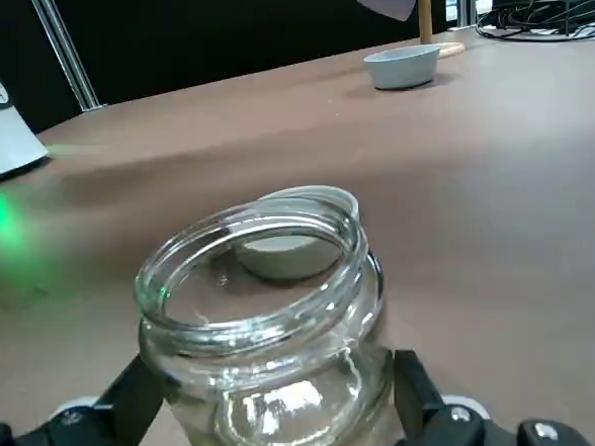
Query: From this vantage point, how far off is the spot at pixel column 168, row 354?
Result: 13.1 centimeters, roughly.
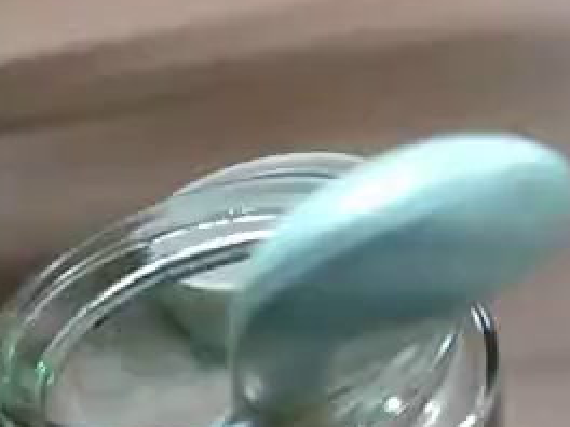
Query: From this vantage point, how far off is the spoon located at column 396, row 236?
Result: 12.2 centimeters, roughly.
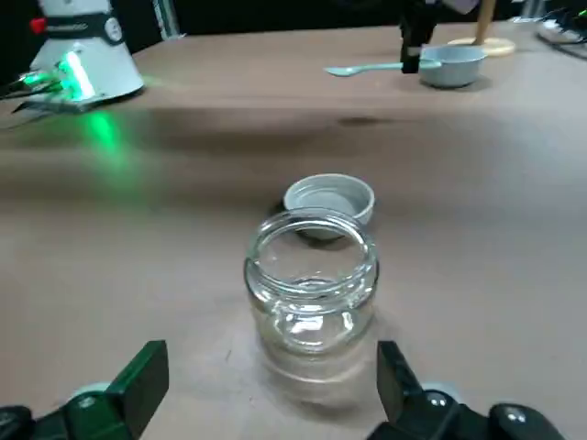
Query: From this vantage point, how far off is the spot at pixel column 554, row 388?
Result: 20.1 centimeters, roughly.
